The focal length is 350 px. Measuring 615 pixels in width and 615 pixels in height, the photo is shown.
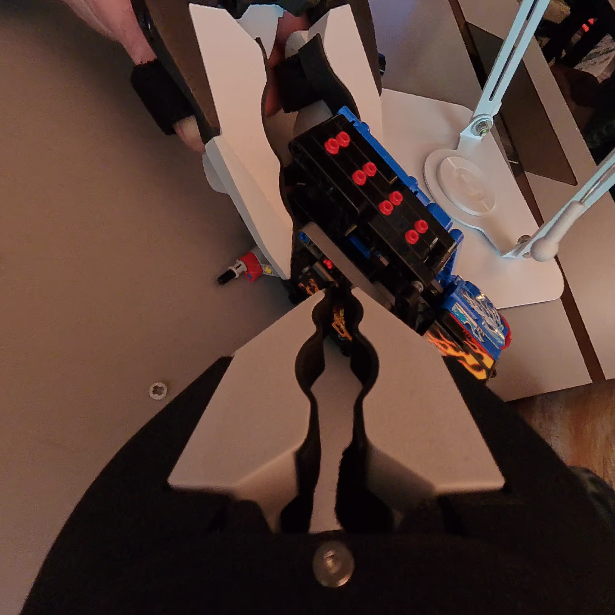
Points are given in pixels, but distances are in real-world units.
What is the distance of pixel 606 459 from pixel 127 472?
0.195m

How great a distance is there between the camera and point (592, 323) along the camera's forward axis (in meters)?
0.297

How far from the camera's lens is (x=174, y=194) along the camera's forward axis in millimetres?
216

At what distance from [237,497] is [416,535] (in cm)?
3.2

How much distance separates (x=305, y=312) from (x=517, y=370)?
0.211 metres

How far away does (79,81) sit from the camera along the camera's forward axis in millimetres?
228

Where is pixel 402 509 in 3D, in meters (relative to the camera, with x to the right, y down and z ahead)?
(0.020, 0.042, 0.068)

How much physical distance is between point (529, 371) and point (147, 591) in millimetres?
279

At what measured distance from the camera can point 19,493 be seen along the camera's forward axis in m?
0.140

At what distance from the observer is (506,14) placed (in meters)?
0.529

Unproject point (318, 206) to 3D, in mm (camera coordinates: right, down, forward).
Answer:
(7, -43, 155)

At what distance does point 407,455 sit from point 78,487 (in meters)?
0.143

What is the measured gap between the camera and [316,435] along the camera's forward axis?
0.076 metres

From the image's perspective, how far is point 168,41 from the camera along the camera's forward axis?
0.125 meters

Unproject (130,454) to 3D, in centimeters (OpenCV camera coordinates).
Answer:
(-3.4, 2.9, 7.1)

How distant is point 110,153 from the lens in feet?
0.701

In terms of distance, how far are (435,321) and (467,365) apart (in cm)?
2.4

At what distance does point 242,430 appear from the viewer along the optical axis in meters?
0.074
